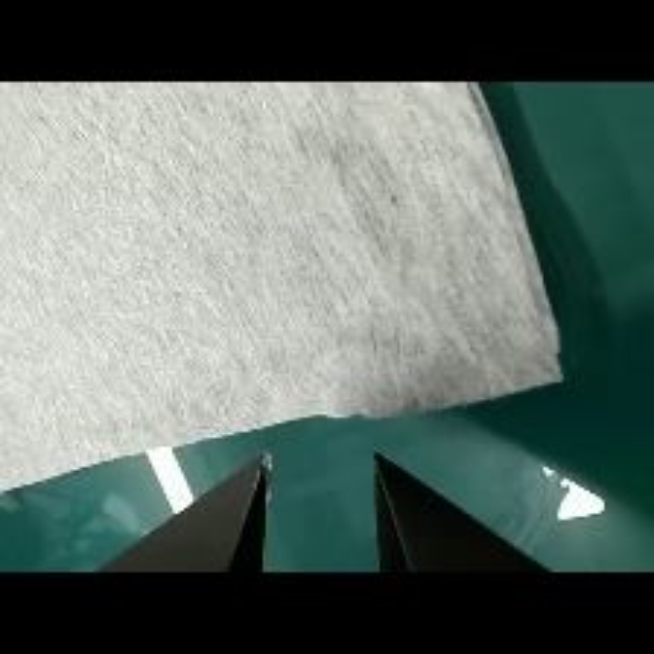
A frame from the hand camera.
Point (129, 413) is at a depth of 24.3 centimetres.
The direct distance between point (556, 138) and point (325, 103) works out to 5.6 centimetres.
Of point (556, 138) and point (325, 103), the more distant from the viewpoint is point (325, 103).
